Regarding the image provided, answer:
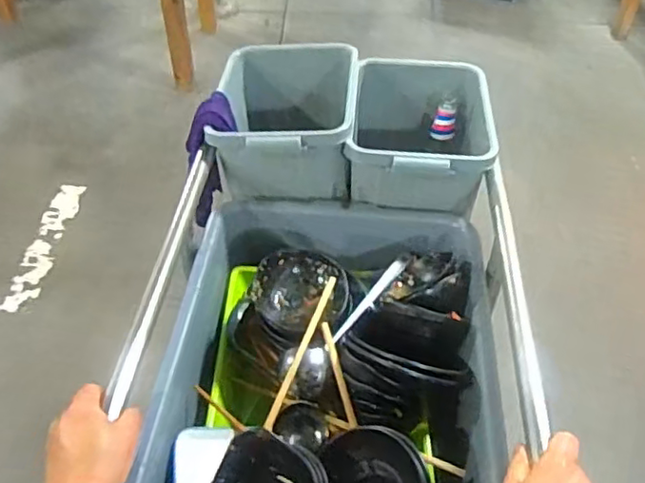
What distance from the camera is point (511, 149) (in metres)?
2.49

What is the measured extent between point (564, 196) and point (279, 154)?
1.67 metres

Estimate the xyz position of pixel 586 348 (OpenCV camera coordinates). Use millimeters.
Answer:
(747, 303, 1744)

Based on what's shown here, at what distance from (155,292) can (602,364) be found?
4.657 feet

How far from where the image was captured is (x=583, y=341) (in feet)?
5.74

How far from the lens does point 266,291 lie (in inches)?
30.71

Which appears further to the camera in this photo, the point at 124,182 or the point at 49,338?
the point at 124,182

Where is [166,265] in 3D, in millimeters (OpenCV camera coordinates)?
(-185, 29, 727)

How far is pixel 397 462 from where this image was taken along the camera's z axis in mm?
628

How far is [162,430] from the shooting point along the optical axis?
65.9cm

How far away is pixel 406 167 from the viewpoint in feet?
2.75

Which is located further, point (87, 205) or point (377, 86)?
point (87, 205)

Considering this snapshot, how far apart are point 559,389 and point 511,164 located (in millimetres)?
964

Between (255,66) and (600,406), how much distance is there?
4.320ft

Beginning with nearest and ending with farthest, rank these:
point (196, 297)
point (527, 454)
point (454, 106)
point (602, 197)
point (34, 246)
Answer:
point (527, 454) < point (196, 297) < point (454, 106) < point (34, 246) < point (602, 197)

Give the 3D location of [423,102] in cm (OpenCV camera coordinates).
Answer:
(17.7, -24.3, 107.4)

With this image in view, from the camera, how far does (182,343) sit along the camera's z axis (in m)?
0.73

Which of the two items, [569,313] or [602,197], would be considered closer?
[569,313]

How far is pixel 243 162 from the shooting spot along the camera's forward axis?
88.7cm

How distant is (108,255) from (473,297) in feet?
5.20

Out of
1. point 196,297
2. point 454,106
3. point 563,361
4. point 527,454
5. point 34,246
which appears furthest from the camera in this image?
point 34,246

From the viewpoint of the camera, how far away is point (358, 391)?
0.70 metres

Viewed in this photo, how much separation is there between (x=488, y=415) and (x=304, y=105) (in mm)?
635
